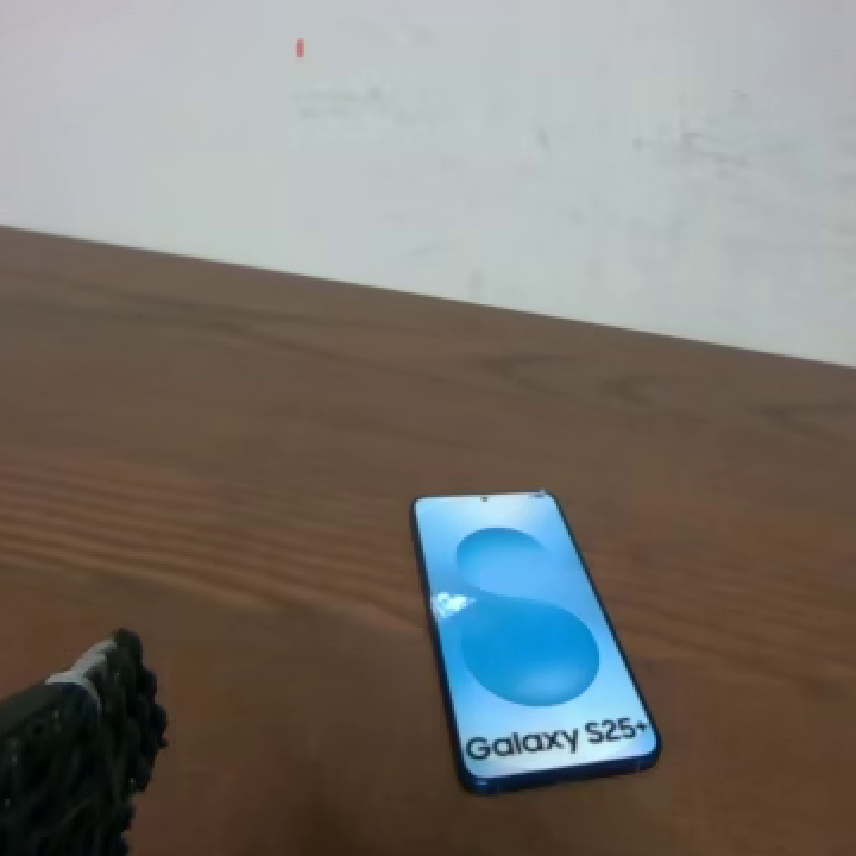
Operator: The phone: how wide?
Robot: 2.9 inches
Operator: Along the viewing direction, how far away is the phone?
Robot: 11.3 inches
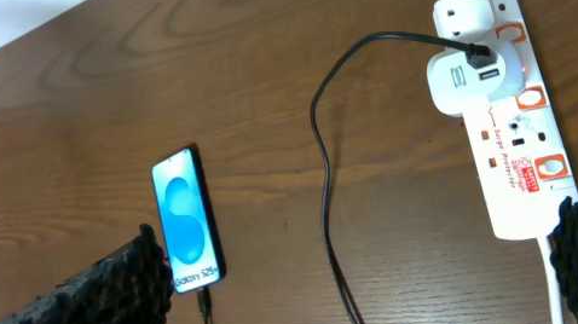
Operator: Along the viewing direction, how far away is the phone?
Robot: 17.6 inches
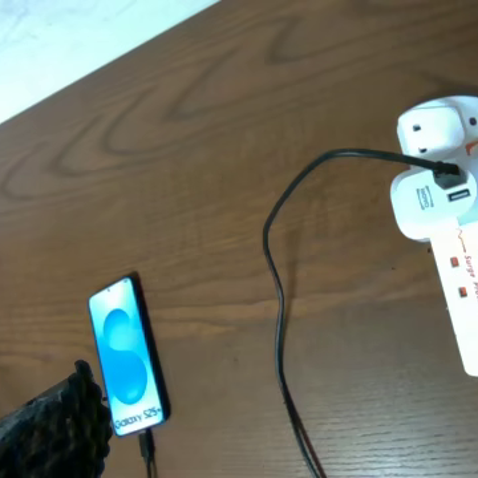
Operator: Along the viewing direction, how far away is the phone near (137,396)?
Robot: 17.5 inches
